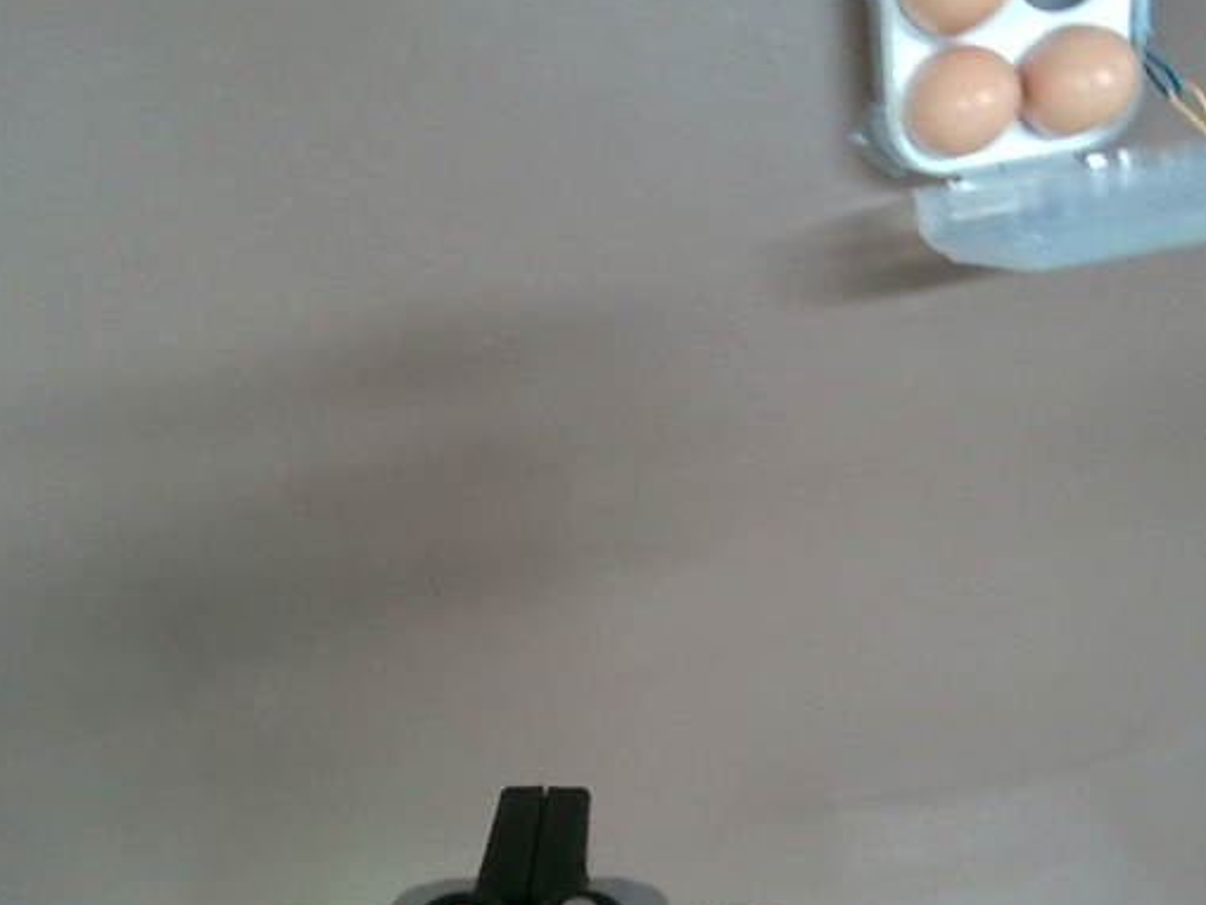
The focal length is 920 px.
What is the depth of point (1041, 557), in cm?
48.0
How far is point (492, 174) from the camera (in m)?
0.393
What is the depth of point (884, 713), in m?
0.511
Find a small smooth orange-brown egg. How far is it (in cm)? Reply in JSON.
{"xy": [1083, 77], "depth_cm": 34.3}
